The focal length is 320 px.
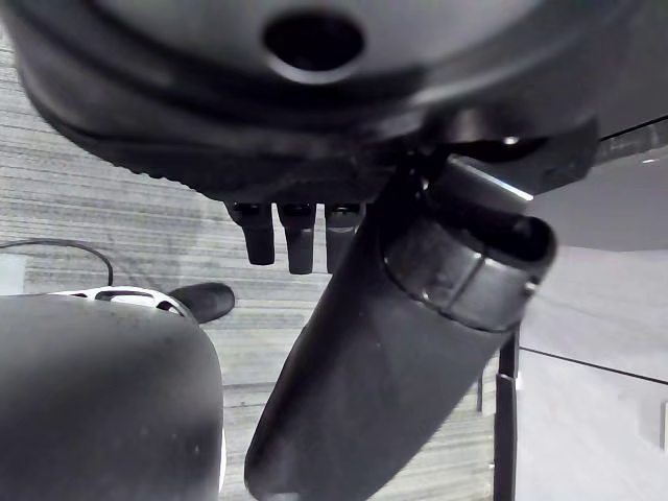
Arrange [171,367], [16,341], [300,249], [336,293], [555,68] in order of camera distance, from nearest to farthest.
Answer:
[555,68] → [336,293] → [16,341] → [171,367] → [300,249]

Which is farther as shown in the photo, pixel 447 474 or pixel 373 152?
pixel 447 474

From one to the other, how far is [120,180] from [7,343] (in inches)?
21.81

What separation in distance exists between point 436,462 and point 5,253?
0.94 metres

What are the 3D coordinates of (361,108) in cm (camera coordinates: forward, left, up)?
(5.0, -0.2, 2.5)

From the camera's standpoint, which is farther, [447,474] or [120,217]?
[447,474]

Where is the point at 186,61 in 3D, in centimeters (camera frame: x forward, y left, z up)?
(4.3, 2.3, 2.8)

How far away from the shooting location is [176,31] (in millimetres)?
39

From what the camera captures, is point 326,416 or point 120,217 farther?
point 120,217

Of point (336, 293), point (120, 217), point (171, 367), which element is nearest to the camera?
point (336, 293)

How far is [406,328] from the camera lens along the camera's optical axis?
0.06 meters

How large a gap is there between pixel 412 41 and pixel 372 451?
0.08m

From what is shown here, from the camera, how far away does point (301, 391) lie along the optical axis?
77 millimetres

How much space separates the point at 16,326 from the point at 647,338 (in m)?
0.81

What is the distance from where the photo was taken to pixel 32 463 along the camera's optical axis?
66 millimetres

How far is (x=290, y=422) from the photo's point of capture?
3.29 inches

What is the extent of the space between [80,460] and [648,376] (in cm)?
79.7

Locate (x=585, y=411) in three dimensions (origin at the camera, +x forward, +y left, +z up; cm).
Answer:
(68.0, -50.9, -31.9)

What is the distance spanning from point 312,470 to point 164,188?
23.25 inches

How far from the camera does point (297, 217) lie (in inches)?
5.47

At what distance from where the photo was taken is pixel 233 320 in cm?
59.5

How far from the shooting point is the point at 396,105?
1.98 inches

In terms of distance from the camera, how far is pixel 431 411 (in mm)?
66
